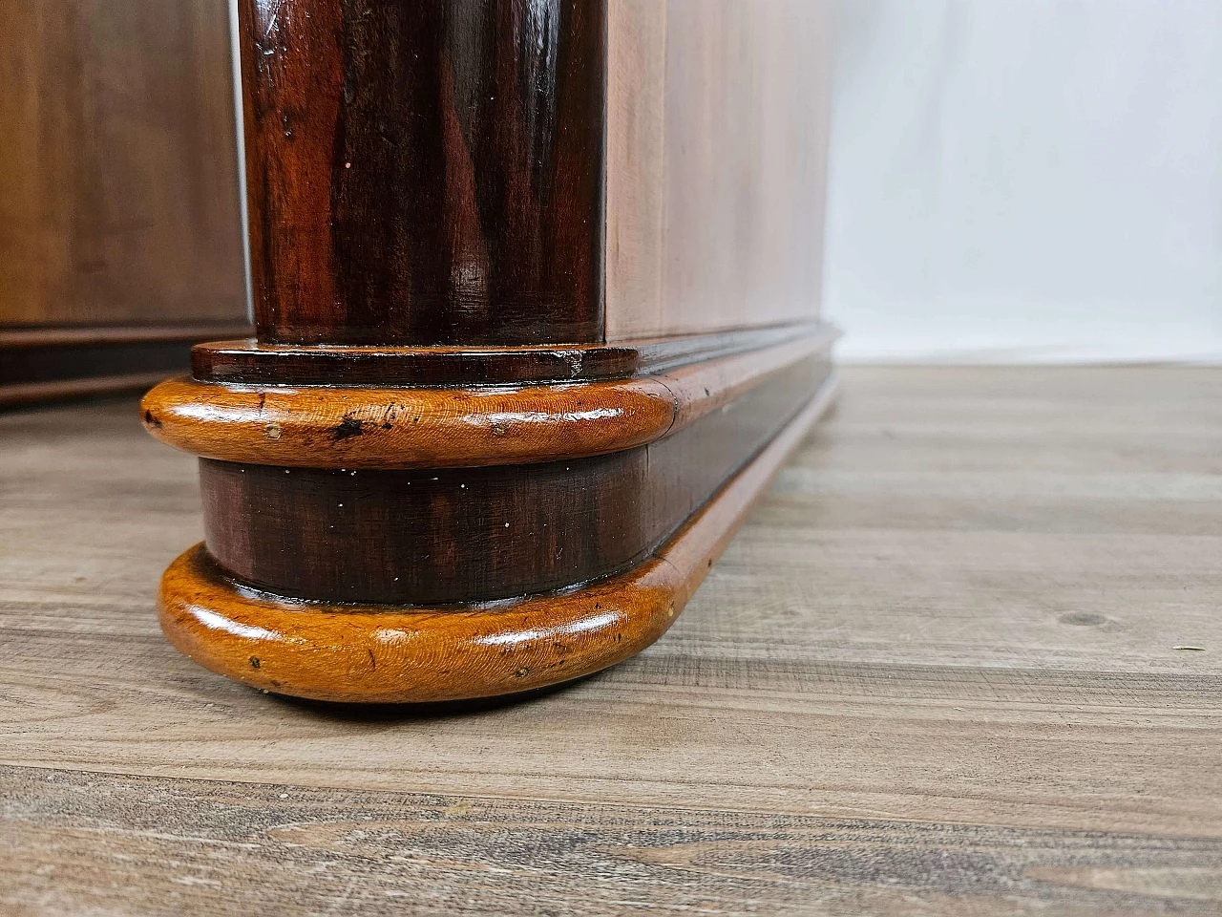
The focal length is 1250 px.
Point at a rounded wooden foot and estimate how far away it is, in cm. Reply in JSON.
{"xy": [467, 629], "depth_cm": 38.4}
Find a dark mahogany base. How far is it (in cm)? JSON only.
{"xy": [470, 510], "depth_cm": 39.2}
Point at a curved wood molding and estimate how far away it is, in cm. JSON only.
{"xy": [449, 415], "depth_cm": 37.3}
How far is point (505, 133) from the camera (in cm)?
39.6
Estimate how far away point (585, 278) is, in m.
0.427
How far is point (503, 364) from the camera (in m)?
0.388
